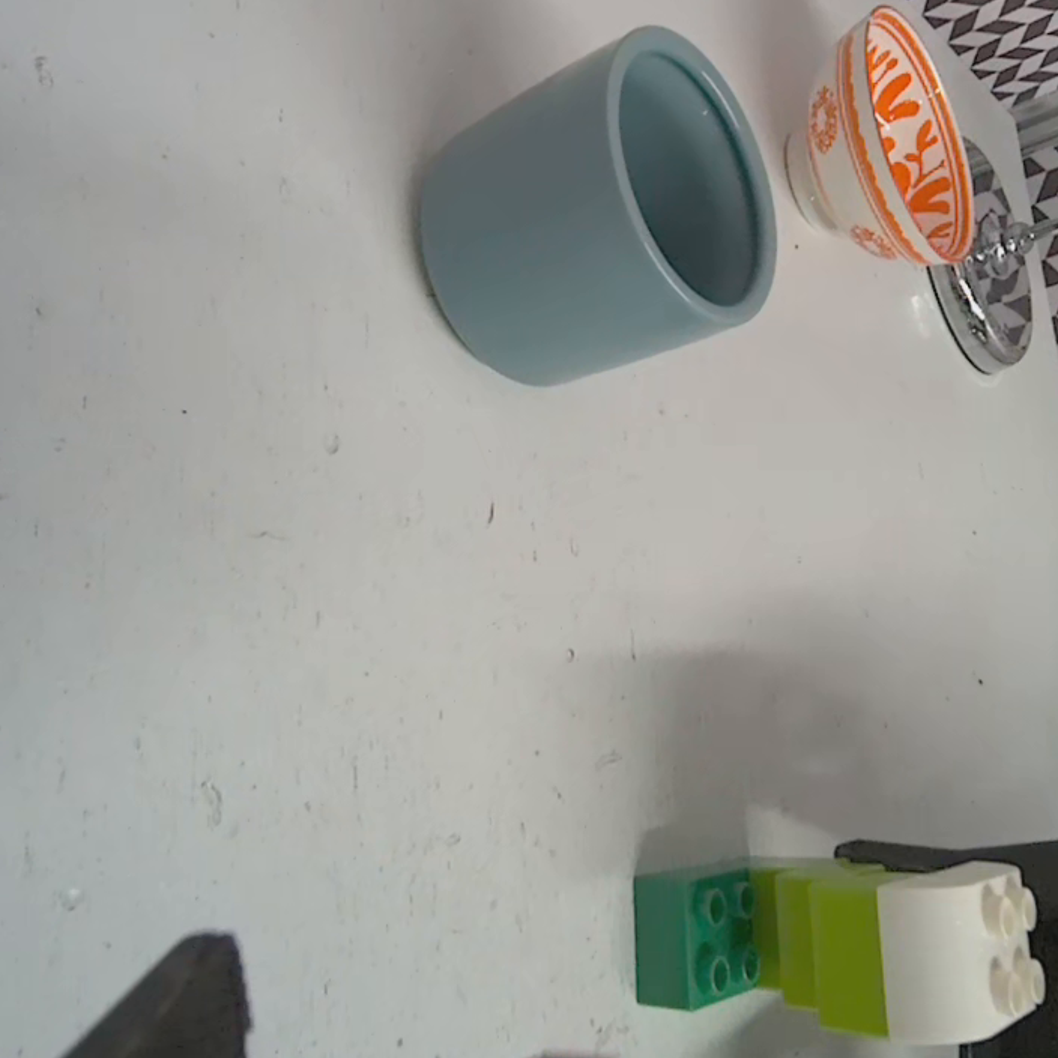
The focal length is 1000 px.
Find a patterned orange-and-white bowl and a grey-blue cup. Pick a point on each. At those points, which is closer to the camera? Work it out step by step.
Patterned orange-and-white bowl: at (875, 142), depth ≈ 42.9 cm
Grey-blue cup: at (594, 205), depth ≈ 24.4 cm
Depths: 24.4 < 42.9
Closer: grey-blue cup
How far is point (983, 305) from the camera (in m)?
0.64
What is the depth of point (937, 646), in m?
0.51
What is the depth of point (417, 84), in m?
0.30
